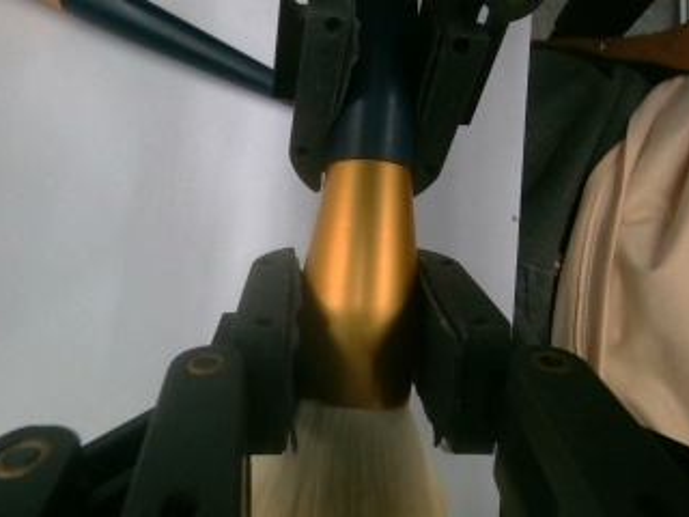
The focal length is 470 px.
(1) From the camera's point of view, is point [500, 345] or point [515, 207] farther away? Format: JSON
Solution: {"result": "point [515, 207]"}
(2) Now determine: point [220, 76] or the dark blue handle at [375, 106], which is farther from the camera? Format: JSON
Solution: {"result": "point [220, 76]"}
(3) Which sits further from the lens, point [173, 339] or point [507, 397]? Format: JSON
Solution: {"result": "point [173, 339]"}
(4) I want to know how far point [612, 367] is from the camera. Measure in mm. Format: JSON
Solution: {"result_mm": 254}
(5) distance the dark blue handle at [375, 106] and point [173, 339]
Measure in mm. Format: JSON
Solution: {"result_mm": 118}
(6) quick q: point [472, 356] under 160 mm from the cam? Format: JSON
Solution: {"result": true}
